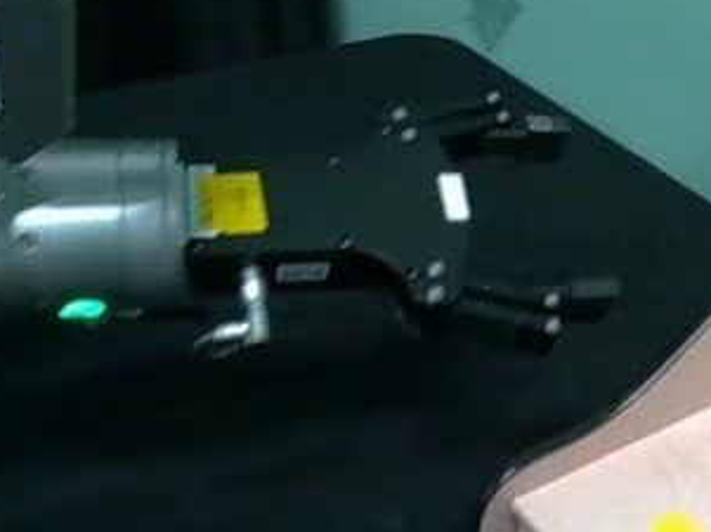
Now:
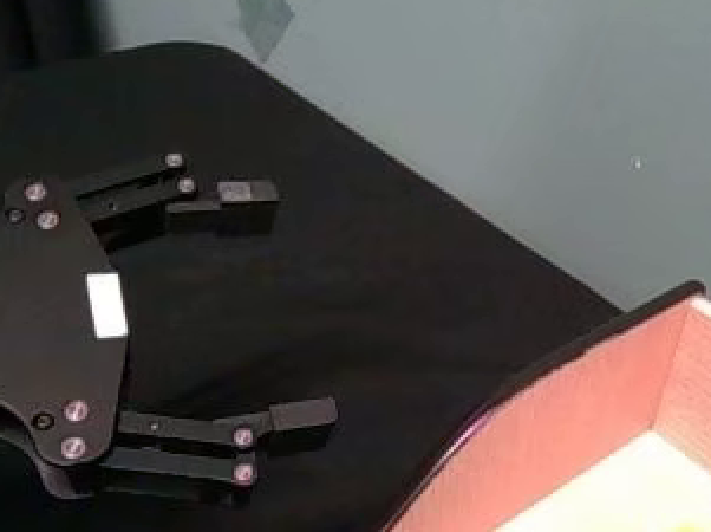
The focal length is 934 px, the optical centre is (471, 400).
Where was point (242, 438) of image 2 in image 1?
[550, 300]
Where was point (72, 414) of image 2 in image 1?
[432, 271]
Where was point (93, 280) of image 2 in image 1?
[443, 178]
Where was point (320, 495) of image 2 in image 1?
[557, 395]
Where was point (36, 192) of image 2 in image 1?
[400, 114]
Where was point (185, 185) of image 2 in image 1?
[502, 116]
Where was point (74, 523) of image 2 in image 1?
[363, 400]
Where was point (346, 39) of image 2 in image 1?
[569, 30]
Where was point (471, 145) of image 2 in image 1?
[681, 123]
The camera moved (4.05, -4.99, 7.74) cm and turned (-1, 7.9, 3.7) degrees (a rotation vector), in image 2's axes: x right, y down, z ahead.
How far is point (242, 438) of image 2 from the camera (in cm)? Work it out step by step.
Same point in image 1: (550, 300)
Lens distortion: small
With the camera's turn undone = (550, 300) rotated by (1, -7.9, -3.7) degrees = (414, 283)
Shift in x = 414 - 242 = 172 px
Pixels from centre = 414 - 471 = -57 px
Depth = (focal length * move right - pixels from centre * move ahead) / shift = (934 * 4.05 - (-57) * 7.74) / 172 = (3782.7 - (-441.18)) / 172 = 4223.88 / 172 = 24.6 cm
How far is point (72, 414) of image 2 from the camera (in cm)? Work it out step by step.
Same point in image 1: (432, 271)
Lens distortion: small
With the camera's turn undone = (432, 271) rotated by (1, -7.9, -3.7) degrees = (292, 259)
Shift in x = 292 - 72 = 220 px
Pixels from centre = 292 - 471 = -179 px
Depth = (focal length * move right - pixels from centre * move ahead) / shift = (934 * 4.05 - (-179) * 7.74) / 220 = (3782.7 - (-1385.46)) / 220 = 5168.16 / 220 = 23.5 cm
